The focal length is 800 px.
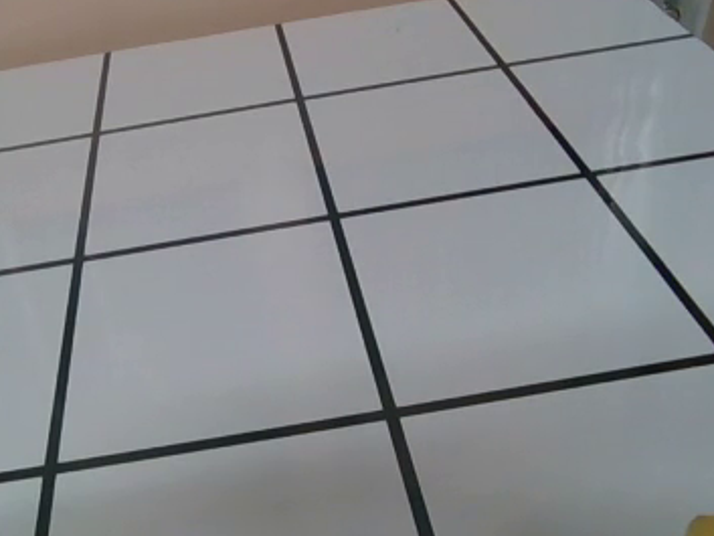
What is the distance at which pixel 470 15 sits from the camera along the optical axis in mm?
449

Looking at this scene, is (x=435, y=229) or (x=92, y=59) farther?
(x=92, y=59)

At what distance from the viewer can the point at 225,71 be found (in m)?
0.417

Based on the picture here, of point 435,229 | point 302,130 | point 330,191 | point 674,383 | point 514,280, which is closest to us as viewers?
point 674,383

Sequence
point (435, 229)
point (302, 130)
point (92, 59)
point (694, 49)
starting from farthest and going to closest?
point (92, 59), point (694, 49), point (302, 130), point (435, 229)

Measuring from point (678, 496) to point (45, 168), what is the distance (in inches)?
11.23

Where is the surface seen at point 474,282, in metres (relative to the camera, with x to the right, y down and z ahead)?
(0.039, 0.005, 0.276)

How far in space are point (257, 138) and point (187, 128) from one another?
0.039 m

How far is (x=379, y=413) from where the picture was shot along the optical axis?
234mm

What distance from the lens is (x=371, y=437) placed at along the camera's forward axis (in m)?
0.226

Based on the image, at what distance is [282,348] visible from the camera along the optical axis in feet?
0.840

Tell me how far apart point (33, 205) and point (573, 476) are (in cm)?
24.1

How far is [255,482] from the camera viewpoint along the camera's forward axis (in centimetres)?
21.6

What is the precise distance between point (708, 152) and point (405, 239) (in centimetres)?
12.8

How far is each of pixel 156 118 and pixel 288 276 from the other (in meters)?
0.144

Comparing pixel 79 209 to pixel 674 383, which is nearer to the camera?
pixel 674 383

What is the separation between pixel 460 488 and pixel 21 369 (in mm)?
146

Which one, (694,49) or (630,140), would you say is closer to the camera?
(630,140)

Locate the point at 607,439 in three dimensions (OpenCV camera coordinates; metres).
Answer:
(0.067, 0.046, 0.223)

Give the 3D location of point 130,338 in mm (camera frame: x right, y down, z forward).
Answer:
(-77, 24, 263)

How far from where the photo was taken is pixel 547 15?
1.446ft

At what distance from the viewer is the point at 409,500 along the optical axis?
0.210 meters

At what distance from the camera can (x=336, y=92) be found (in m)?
0.389
